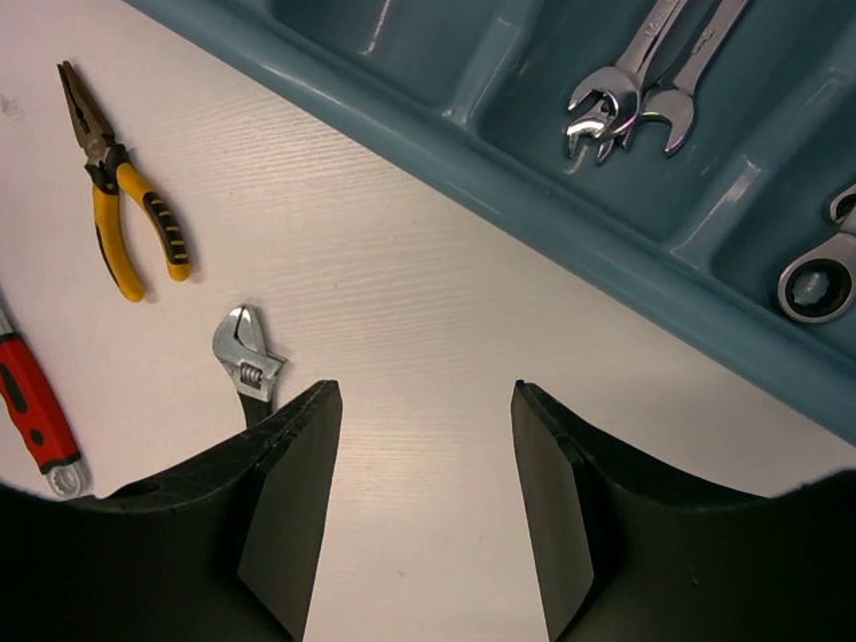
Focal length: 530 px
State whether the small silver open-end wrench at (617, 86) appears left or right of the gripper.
Right, no doubt.
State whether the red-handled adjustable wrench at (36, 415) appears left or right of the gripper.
Left, no doubt.
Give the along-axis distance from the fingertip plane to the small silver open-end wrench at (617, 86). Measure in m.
0.177 m more.
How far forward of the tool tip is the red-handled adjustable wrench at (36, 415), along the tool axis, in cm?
Approx. 11.5 cm.
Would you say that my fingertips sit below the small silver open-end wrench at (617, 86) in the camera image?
Yes.
